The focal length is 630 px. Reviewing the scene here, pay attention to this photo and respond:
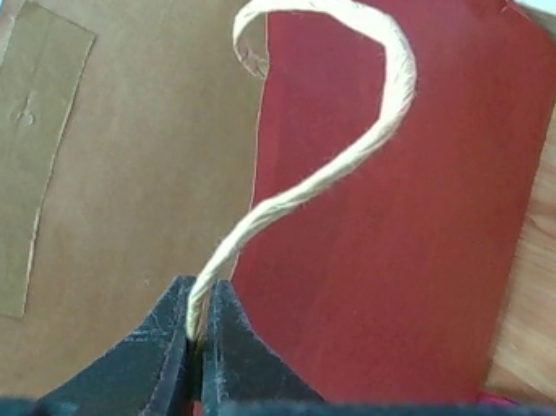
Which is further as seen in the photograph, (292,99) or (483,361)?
(483,361)

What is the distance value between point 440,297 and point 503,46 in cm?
12.6

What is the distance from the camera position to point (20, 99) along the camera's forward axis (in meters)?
0.260

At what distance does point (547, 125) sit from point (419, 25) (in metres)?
0.184

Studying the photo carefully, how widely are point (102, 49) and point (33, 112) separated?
0.041 metres

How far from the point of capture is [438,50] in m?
0.254

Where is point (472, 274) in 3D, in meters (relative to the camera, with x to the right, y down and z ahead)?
(0.098, 0.034, 0.327)

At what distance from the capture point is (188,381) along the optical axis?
0.281ft

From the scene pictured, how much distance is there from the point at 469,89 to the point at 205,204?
5.09 inches

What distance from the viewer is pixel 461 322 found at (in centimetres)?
32.6

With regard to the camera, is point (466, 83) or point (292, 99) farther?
point (466, 83)

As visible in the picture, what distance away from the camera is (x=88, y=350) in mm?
269

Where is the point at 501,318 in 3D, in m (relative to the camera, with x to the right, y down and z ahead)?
(0.129, 0.064, 0.375)

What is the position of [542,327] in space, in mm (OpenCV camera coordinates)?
(147, 67, 363)

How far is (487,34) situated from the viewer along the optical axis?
295 millimetres

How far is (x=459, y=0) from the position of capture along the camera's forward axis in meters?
0.268

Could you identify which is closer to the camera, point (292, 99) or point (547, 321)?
point (292, 99)

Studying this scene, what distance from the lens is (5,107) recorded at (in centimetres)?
25.8

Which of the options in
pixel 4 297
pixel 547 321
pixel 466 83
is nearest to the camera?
pixel 4 297

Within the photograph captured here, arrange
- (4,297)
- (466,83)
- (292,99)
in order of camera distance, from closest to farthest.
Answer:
(292,99) < (4,297) < (466,83)

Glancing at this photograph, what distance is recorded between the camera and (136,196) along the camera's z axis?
0.277m

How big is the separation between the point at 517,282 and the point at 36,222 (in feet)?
0.883

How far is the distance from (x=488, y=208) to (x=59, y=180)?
21.1 cm
